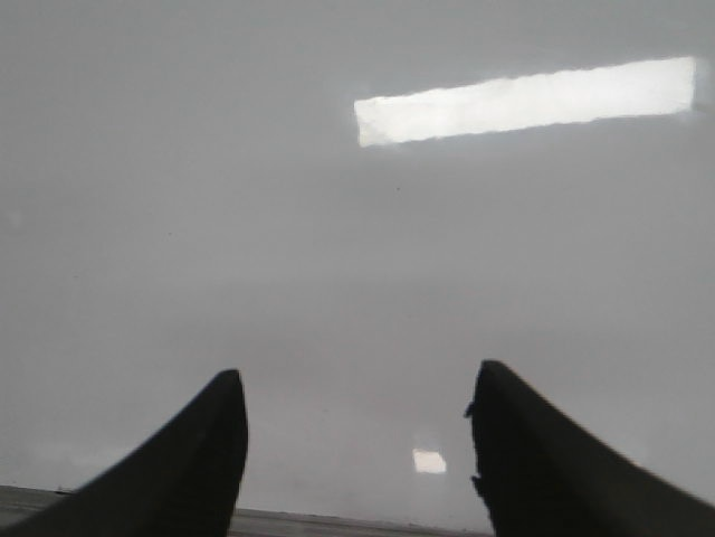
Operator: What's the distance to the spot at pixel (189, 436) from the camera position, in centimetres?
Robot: I'd estimate 8.6 cm.
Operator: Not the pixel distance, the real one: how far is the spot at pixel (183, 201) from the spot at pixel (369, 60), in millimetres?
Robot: Around 120 mm, point to point.
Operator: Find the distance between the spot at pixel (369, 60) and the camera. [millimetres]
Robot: It's roughly 278 mm from the lens.
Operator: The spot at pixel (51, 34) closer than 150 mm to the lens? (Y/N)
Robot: N
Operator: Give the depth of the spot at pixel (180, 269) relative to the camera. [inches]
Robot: Roughly 11.1 in.
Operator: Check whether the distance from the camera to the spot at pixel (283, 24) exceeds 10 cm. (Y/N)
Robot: Y
